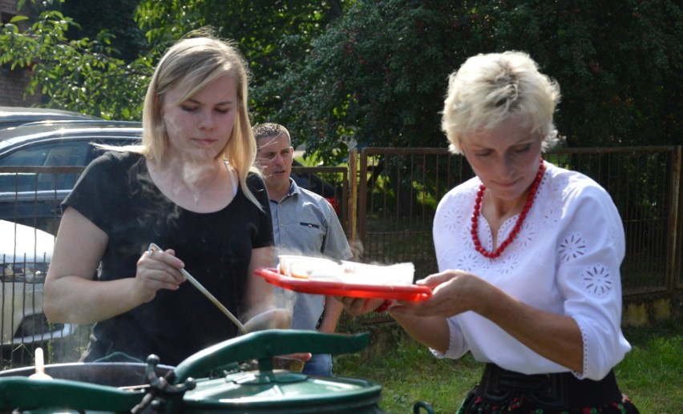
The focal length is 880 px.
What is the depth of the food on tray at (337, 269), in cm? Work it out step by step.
Edge pixels: (277, 266), (414, 275)
Actual size ~ 30.2 cm
Size in the image = sqrt((414 - 277)**2 + (275 - 266)**2) = 137 px
Distance = focal length * actual size / size in the image = 880 * 30.2 / 137 = 194.0 cm
